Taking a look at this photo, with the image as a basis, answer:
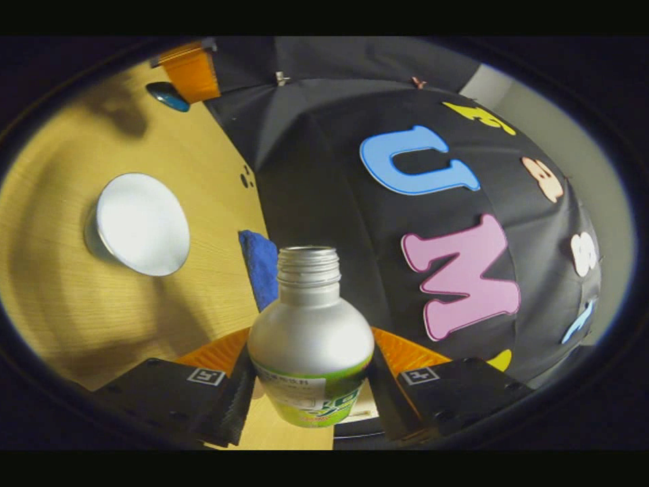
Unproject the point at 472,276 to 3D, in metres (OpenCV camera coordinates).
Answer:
(0.390, 0.095, 0.455)

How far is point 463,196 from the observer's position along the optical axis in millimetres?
486

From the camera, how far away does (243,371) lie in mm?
77

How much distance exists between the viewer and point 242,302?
29.3cm

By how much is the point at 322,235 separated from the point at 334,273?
48.0cm

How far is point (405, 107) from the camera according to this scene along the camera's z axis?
1.528 ft

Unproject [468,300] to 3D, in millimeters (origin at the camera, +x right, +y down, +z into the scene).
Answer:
(379, 164, 449)

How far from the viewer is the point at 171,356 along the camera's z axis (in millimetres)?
115

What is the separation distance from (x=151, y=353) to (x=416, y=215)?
22.75 inches

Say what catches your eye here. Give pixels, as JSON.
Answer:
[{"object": "tilted water bottle", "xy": [309, 338]}]

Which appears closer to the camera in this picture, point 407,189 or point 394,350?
point 394,350

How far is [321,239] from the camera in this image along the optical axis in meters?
0.571

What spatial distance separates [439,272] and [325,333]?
493 millimetres

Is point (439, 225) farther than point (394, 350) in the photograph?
Yes

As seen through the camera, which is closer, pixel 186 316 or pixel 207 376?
pixel 207 376

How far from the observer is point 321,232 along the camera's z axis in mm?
573

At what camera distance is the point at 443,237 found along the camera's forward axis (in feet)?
1.600

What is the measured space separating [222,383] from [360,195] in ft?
1.804
